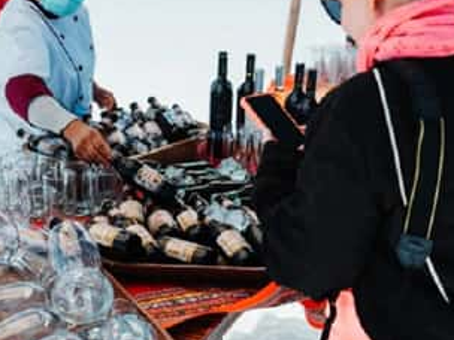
Prompt: Can you estimate how wide the wine bottle near (x=220, y=111) actually is? Give it in meters.
Response: 0.06m

Prompt: How big is the wine bottle near (x=220, y=111) along its longest side? Give it in meters.
Response: 0.27m

